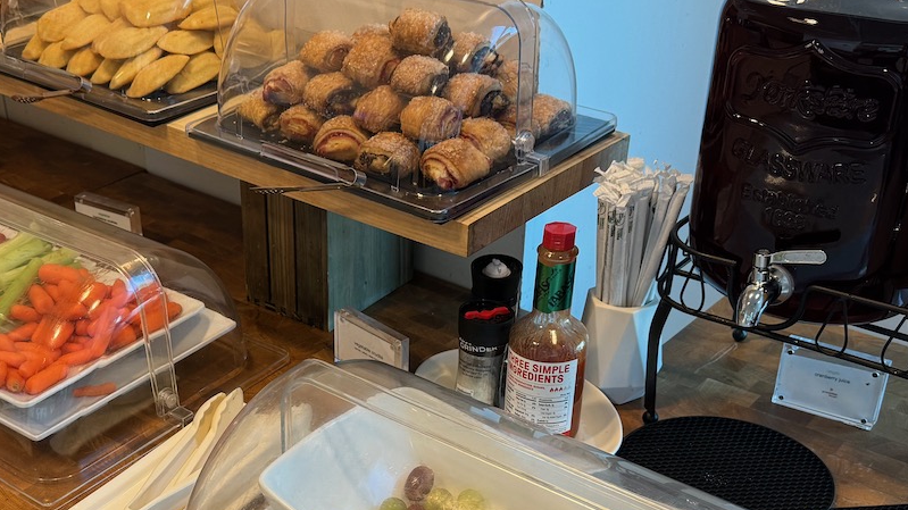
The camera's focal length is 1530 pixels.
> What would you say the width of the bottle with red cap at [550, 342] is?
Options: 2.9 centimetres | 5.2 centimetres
5.2 centimetres
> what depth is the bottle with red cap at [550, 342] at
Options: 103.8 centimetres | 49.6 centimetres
103.8 centimetres
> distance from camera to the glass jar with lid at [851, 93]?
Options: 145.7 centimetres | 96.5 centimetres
96.5 centimetres
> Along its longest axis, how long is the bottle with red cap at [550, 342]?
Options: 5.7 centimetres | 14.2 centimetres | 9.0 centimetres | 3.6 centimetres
14.2 centimetres
